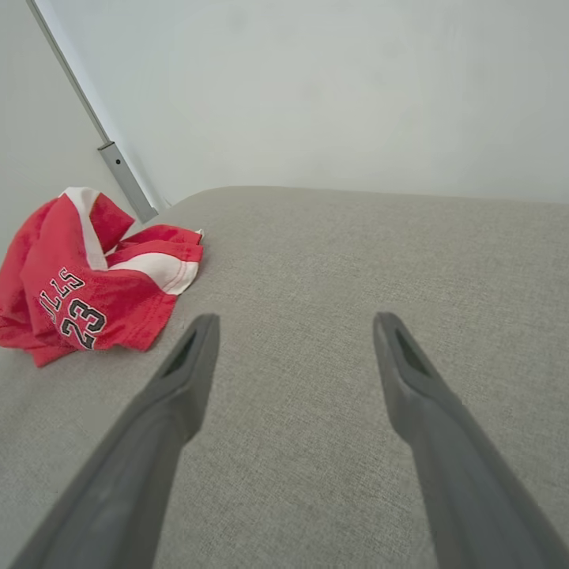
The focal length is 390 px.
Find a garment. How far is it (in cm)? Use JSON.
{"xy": [89, 285], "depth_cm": 29.9}
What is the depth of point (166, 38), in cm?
67.6
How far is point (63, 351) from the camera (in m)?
0.340
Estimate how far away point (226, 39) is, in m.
0.608
